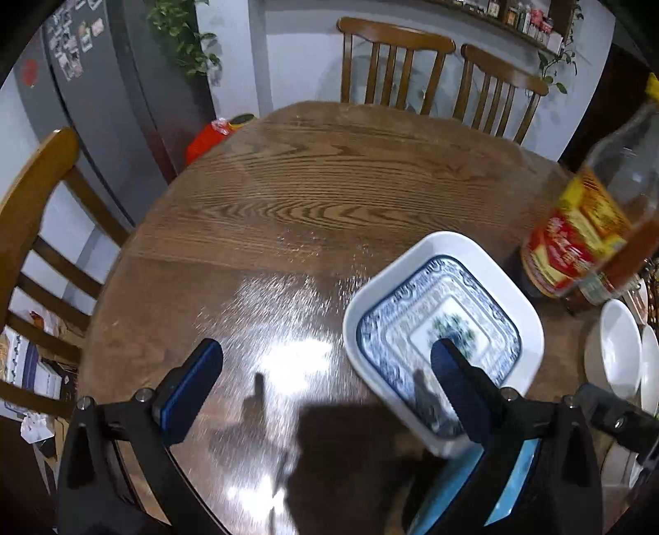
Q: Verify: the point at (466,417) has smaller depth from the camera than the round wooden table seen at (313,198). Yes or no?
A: Yes
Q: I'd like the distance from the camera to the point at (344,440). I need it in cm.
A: Somewhere near 13.7 centimeters.
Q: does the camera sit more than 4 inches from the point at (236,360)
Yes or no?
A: Yes
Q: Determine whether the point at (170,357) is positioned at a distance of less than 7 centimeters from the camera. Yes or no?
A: No
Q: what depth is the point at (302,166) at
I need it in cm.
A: Estimated at 26.5 centimeters.
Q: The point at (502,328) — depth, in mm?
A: Depth: 174 millimeters.
